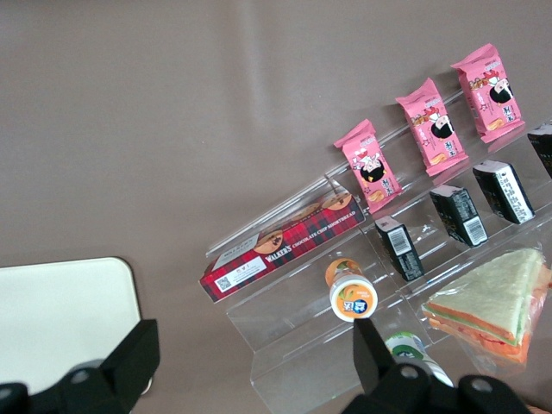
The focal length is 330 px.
Suppose the orange-lidded jar seen at (352, 297) gets towed away from the sandwich seen at (492, 297). Which side of the orange-lidded jar seen at (352, 297) is at the front, left or right?
Left
After spinning the image a full circle, would the sandwich seen at (492, 297) lie right or left of centre?
Right
